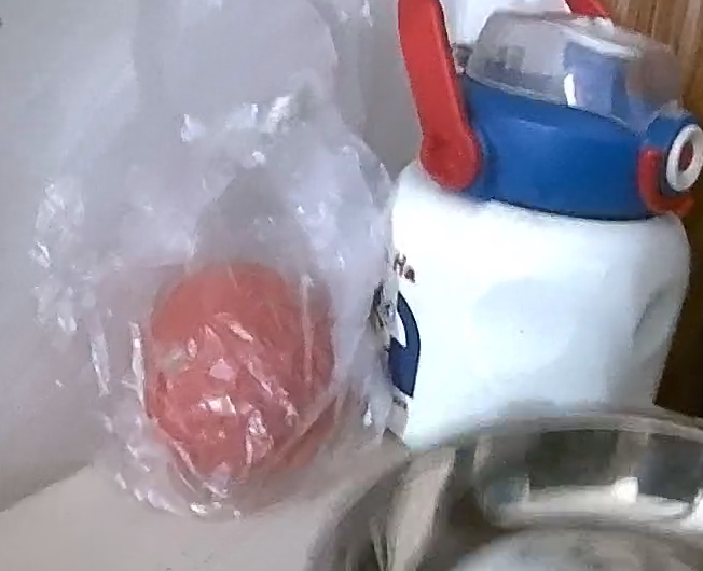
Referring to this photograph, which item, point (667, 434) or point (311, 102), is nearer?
point (667, 434)

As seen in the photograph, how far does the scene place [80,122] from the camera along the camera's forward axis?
239 mm

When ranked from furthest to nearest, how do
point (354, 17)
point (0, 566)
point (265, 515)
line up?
1. point (354, 17)
2. point (265, 515)
3. point (0, 566)

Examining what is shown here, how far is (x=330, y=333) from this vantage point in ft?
0.845

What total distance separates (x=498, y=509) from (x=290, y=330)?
8.3cm

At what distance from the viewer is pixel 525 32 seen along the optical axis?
0.825 ft

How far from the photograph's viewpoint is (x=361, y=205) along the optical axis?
26.9 centimetres

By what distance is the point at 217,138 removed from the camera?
25.8cm

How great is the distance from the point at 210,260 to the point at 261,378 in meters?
0.042

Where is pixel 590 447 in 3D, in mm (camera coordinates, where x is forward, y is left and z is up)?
(237, -73, -48)

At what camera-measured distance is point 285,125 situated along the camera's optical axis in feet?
0.870

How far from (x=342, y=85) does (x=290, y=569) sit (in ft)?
0.523

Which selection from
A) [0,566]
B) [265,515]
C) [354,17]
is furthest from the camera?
[354,17]

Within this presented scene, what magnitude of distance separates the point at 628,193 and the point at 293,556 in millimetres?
152

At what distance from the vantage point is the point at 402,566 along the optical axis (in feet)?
0.677

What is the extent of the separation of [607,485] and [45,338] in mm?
183

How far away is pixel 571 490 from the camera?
23.5 cm

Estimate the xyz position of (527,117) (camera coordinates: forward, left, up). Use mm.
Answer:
(237, -52, 52)

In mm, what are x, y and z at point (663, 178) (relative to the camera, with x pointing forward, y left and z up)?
(233, -94, 36)

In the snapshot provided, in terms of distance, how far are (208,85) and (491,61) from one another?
90 millimetres

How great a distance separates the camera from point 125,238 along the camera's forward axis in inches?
9.72

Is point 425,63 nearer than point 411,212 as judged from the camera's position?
Yes

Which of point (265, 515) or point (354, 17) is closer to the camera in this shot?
point (265, 515)
